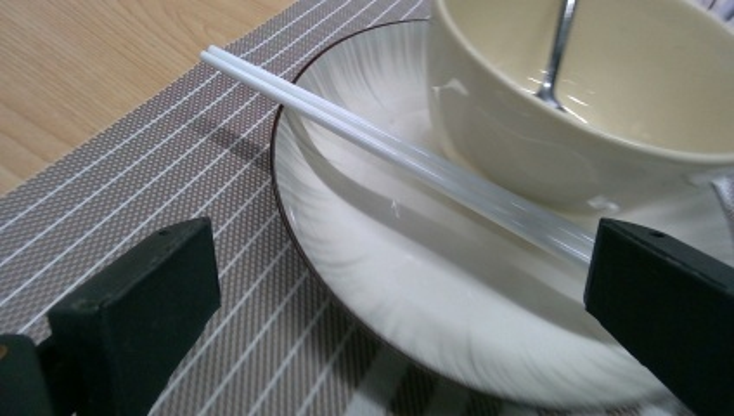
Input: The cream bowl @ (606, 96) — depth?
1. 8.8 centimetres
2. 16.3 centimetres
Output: 2
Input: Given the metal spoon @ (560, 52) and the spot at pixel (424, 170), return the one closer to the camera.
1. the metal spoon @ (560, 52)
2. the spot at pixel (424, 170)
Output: 2
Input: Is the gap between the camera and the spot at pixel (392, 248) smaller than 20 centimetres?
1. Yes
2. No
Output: 1
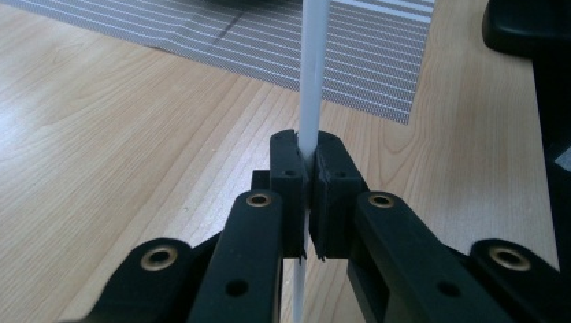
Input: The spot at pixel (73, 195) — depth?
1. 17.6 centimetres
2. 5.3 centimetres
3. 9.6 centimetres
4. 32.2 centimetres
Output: 1
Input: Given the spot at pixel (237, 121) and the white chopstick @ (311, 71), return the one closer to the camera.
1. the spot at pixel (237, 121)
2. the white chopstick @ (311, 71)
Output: 2
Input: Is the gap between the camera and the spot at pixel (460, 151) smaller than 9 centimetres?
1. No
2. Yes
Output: 1
